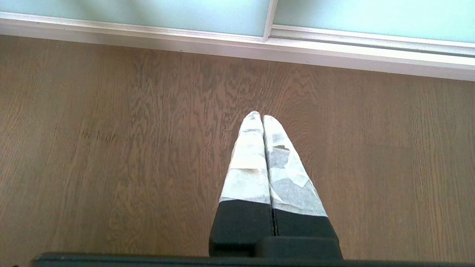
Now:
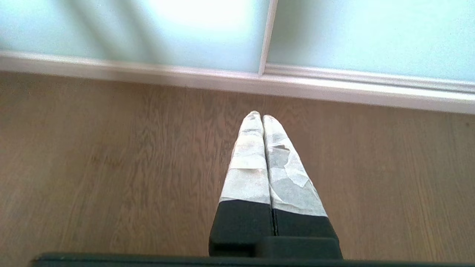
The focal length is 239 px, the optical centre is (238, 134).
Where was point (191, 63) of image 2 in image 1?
[185, 24]
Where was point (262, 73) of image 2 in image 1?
[268, 37]
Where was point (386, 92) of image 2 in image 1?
[408, 59]
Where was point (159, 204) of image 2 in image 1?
[156, 181]
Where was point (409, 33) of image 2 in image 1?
out of view
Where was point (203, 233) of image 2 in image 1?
[203, 211]
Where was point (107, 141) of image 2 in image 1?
[98, 113]
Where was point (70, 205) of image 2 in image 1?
[64, 182]
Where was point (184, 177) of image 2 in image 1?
[182, 152]
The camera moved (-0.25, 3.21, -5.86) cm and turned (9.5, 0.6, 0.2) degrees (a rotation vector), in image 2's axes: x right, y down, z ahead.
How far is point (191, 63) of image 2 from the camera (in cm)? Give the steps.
Same point in image 1: (185, 24)
Lens distortion: small
With the camera's turn undone = (185, 24) rotated by (-9.5, -0.6, -0.2) degrees = (185, 69)
Disparity in x = 185 - 191 = -6 px, too small to triangulate
Depth by eye ~ 67.7 cm
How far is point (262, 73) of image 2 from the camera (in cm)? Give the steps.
Same point in image 1: (268, 37)
Lens distortion: small
With the camera's turn undone = (268, 37) rotated by (-9.5, -0.6, -0.2) degrees = (264, 81)
Disparity in y = 81 - 73 = 8 px, too small to triangulate
Depth by eye ~ 68.6 cm
